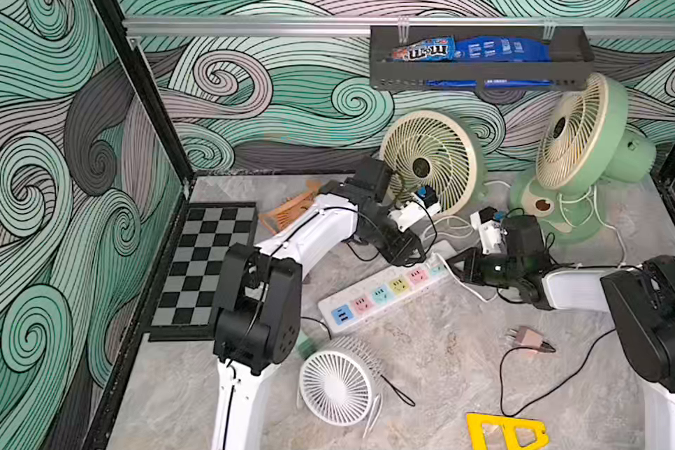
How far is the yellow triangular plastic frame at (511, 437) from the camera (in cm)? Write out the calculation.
Physical size ≈ 12.8 cm
Endpoints: (473, 445), (549, 429)
Size in the image = √((549 - 473)² + (445 - 429)²) = 78 px
Focal length ≈ 510 px
Depth = focal length × physical size / size in the image = 510 × 12.8 / 78 = 83.7 cm
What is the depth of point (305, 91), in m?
1.106
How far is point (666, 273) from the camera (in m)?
0.590
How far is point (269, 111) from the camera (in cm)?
115.0
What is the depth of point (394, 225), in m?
0.893
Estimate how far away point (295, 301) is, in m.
0.586
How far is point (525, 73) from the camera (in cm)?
91.7
